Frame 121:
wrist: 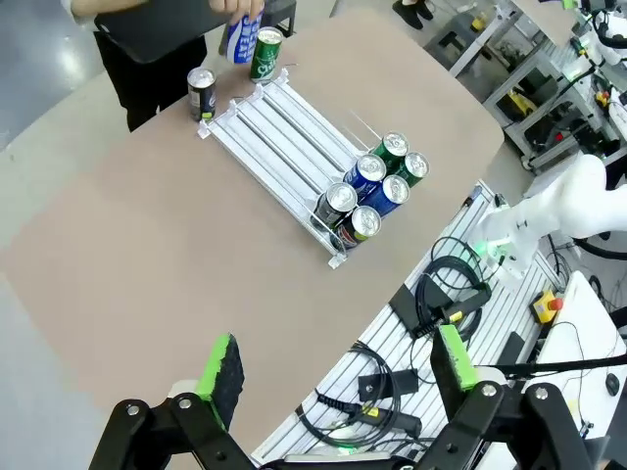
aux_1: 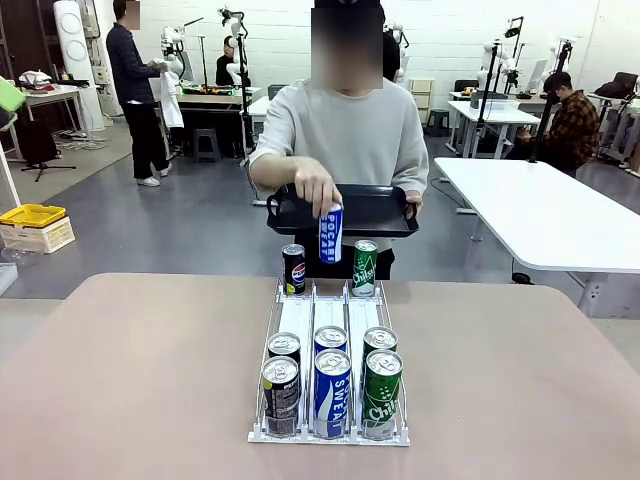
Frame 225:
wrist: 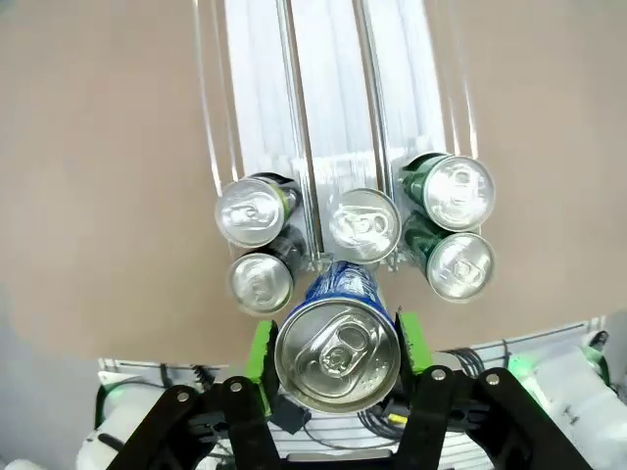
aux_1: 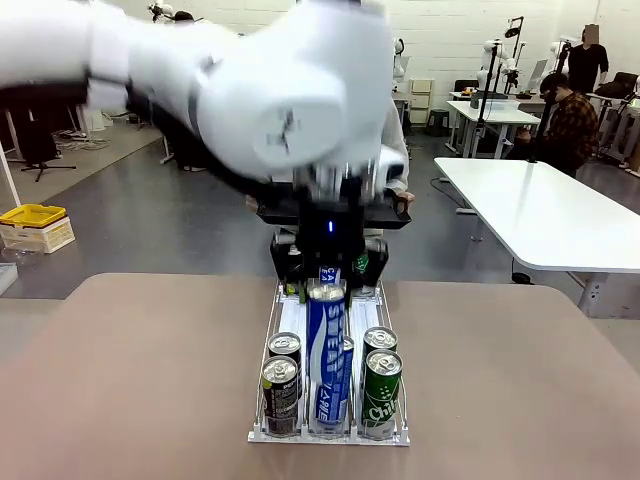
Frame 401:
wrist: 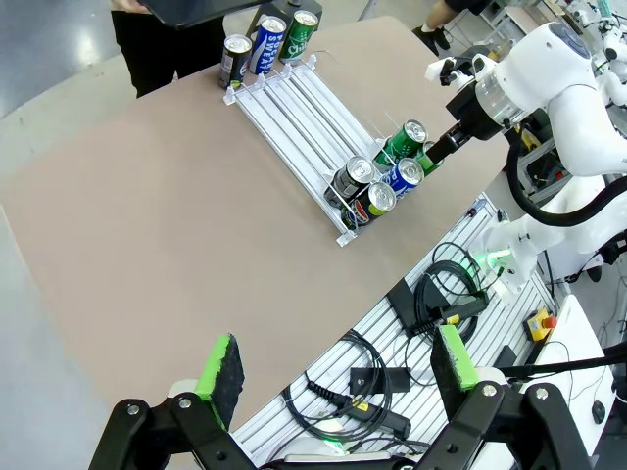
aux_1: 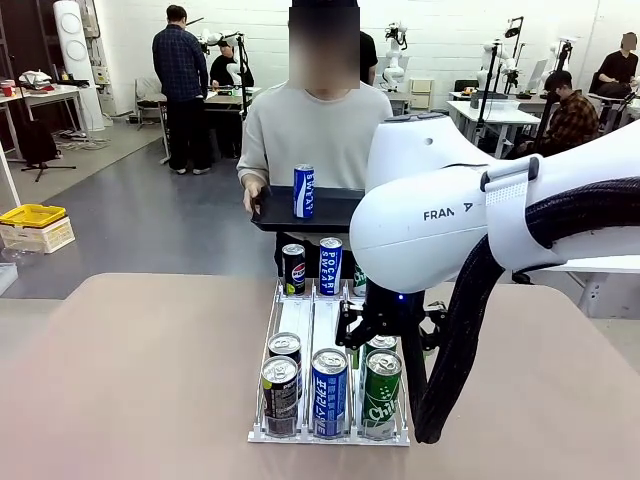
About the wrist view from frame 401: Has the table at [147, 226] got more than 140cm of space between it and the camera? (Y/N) N
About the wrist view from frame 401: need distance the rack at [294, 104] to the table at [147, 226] 39.1cm
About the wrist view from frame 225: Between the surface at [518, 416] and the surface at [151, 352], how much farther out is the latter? 36.6cm
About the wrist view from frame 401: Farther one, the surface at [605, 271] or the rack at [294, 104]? The surface at [605, 271]
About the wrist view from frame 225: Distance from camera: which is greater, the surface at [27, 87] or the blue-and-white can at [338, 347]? The surface at [27, 87]
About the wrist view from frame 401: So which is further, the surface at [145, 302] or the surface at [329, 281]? The surface at [329, 281]
